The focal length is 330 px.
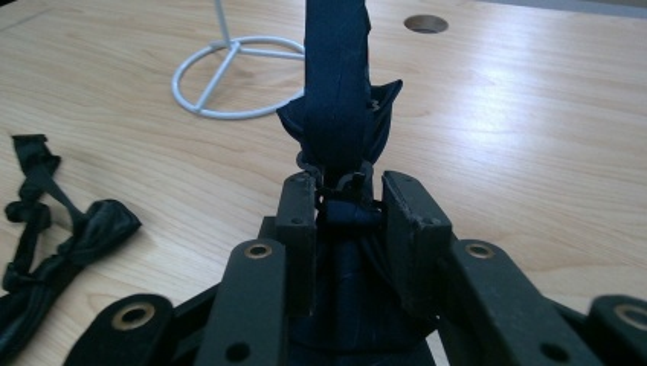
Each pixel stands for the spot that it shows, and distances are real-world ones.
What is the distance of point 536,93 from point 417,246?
27.6 centimetres

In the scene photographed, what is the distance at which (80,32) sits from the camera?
1.279ft

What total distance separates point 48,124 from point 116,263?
171 millimetres

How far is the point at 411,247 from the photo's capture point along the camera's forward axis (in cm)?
7.8

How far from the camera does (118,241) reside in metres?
0.190

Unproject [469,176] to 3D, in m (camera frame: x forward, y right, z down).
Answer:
(0.225, 0.100, -0.004)

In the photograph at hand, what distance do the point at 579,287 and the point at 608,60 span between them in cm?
25.8

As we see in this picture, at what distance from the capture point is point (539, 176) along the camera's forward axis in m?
0.223

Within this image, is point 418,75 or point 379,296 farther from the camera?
point 418,75

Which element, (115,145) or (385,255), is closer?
(385,255)

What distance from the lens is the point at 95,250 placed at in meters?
0.183

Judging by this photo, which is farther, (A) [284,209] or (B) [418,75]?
(B) [418,75]

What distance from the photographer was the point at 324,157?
103 mm

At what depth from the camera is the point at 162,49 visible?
1.163 ft

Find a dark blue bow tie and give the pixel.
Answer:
[336,107]

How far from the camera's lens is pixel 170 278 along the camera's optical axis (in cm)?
18.3

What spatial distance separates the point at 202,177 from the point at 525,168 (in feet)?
0.738

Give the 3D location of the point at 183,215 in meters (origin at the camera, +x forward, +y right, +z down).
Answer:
(0.211, -0.089, 0.021)
